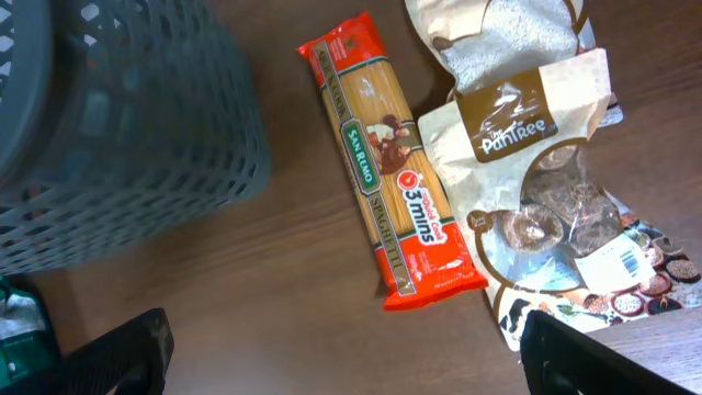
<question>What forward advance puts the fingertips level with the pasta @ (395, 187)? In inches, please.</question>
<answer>9.6 in</answer>
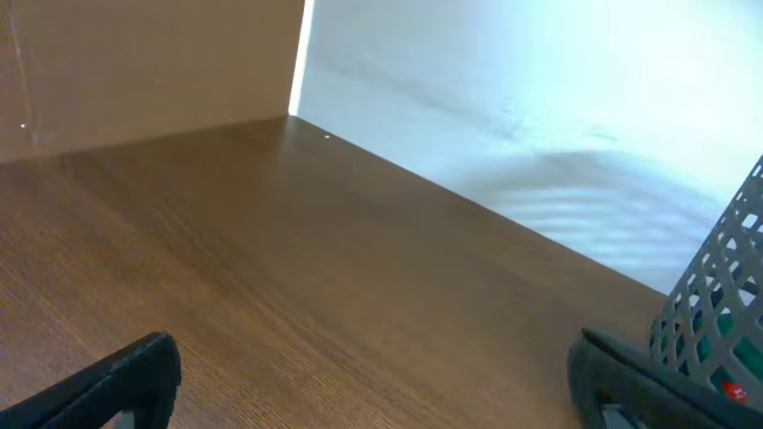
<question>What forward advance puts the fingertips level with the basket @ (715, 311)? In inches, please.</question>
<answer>6.6 in</answer>
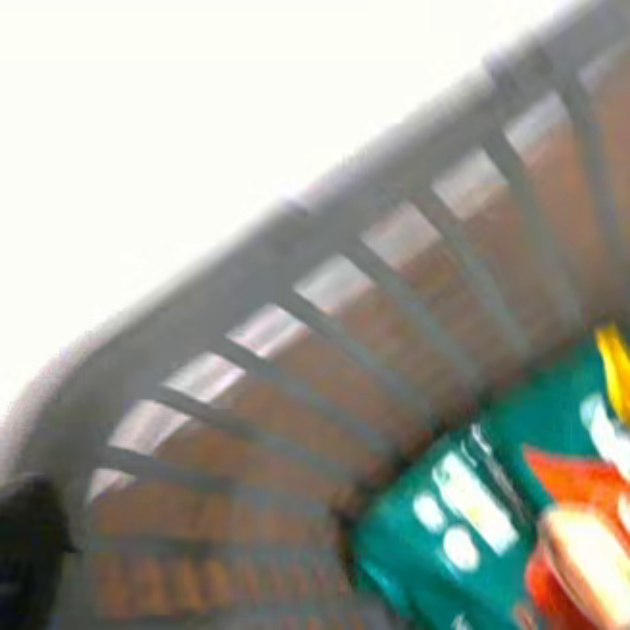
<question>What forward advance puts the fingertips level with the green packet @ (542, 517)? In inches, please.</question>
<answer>6.9 in</answer>
